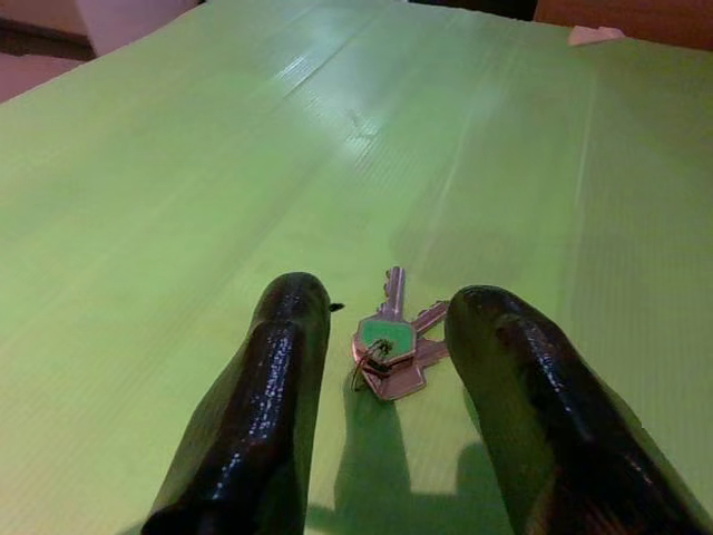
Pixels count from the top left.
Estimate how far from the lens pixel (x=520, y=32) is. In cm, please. The camera is 39.6 centimetres from pixel (x=520, y=32).
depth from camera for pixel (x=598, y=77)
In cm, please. Approximately 33.8 centimetres.
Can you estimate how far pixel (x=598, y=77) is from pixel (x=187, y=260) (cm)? Approximately 32.4 centimetres.
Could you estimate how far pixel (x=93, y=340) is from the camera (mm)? 169 millimetres from the camera.
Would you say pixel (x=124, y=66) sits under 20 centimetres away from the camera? No.
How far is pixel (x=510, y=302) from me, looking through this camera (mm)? 86 millimetres.
